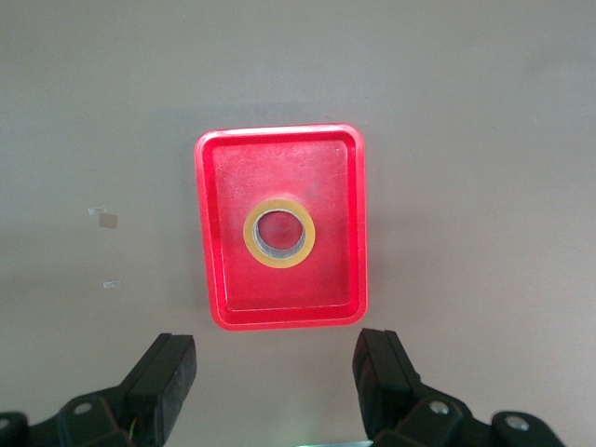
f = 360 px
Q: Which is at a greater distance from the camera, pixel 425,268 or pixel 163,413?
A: pixel 425,268
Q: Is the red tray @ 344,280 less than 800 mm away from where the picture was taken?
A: Yes.
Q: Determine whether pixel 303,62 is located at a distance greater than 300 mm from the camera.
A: Yes.
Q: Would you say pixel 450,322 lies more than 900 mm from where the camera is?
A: No.
